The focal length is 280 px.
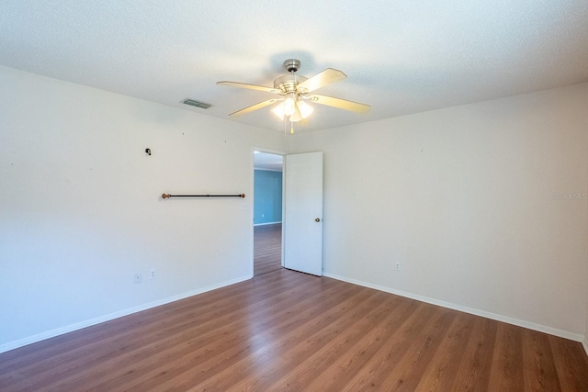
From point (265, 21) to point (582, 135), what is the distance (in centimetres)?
300

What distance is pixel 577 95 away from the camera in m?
2.56

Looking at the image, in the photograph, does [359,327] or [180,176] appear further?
[180,176]

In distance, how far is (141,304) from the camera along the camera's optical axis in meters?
3.14

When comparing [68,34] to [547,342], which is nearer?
[68,34]

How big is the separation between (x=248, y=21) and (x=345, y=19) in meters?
0.58

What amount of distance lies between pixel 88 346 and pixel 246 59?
2771mm

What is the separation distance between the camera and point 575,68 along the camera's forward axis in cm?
223

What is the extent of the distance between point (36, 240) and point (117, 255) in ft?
2.24

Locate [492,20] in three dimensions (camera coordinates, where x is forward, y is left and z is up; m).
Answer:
(1.63, -1.18, 1.04)

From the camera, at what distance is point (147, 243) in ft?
10.5

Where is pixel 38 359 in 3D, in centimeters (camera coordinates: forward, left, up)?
(221, 206, -131)

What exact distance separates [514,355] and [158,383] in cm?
283

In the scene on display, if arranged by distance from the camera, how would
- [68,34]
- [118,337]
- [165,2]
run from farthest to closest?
[118,337] > [68,34] > [165,2]

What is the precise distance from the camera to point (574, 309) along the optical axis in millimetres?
2570

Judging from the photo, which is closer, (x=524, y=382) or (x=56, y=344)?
(x=524, y=382)

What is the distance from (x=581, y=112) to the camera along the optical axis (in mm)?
2545

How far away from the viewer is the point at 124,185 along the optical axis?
299cm

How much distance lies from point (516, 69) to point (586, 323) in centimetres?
235

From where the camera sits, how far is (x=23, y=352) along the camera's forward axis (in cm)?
229

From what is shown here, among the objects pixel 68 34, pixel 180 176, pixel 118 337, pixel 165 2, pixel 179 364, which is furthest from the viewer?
pixel 180 176

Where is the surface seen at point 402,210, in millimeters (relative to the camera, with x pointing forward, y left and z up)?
(3660, -1446, -195)

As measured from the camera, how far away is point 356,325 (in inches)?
111
